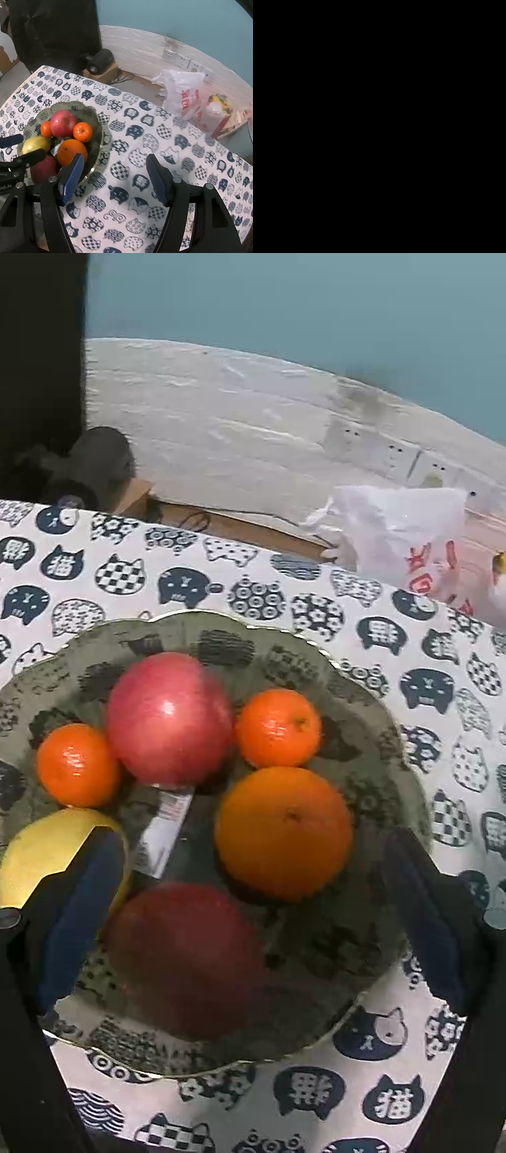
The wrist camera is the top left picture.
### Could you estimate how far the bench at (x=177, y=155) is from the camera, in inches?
about 10.3 in

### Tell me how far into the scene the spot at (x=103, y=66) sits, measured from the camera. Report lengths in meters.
about 0.765 m

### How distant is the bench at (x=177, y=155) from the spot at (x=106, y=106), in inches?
about 8.8 in

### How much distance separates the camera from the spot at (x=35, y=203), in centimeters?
about 17.7 cm

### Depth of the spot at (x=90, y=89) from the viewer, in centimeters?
about 34.7 cm

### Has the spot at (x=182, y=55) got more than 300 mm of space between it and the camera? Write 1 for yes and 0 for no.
1

